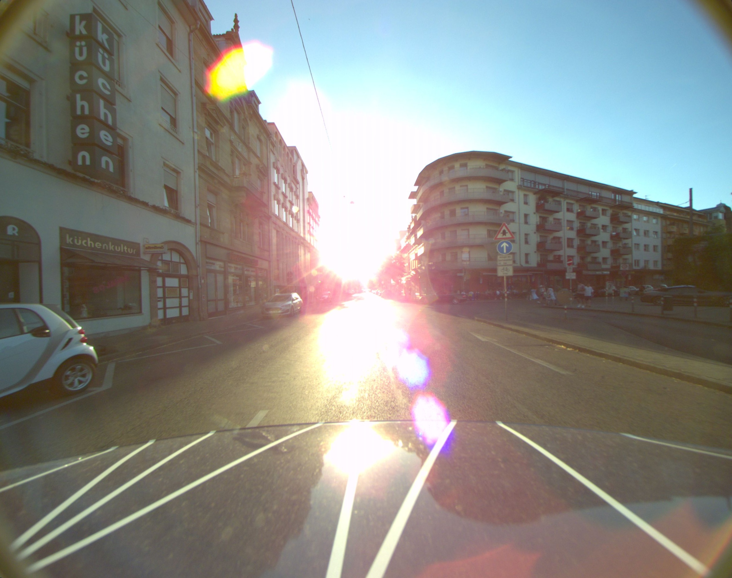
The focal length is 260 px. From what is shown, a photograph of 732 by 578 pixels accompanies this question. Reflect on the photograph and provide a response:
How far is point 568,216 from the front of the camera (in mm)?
40024

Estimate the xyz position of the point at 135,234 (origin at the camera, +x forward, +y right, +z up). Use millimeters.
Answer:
(10211, -9230, 2274)

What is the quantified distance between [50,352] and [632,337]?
13842 millimetres

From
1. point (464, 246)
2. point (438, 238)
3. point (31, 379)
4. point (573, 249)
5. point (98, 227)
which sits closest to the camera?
point (31, 379)

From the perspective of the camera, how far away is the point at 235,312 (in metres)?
17.8

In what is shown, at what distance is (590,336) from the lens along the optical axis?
8057mm

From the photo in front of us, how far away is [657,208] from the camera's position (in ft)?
175

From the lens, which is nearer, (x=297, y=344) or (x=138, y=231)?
(x=297, y=344)

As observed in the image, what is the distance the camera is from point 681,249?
19.8 m

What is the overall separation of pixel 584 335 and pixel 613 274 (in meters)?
53.4

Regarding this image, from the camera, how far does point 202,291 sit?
14298 mm

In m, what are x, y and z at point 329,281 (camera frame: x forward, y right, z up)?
(62.56, -9.09, 2.43)

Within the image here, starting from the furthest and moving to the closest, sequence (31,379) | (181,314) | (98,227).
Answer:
1. (181,314)
2. (98,227)
3. (31,379)

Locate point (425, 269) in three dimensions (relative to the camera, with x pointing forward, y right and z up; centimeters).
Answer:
(3611, 817, 310)

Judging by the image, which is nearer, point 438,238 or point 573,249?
point 438,238

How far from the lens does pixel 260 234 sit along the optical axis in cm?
2334

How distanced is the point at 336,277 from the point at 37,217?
6918 cm

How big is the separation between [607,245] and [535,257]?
20.3 m

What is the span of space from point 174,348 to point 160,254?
458 centimetres

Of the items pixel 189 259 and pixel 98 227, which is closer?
pixel 98 227

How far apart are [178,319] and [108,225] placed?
5174mm

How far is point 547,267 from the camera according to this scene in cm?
3599

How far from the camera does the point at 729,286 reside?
17905 millimetres
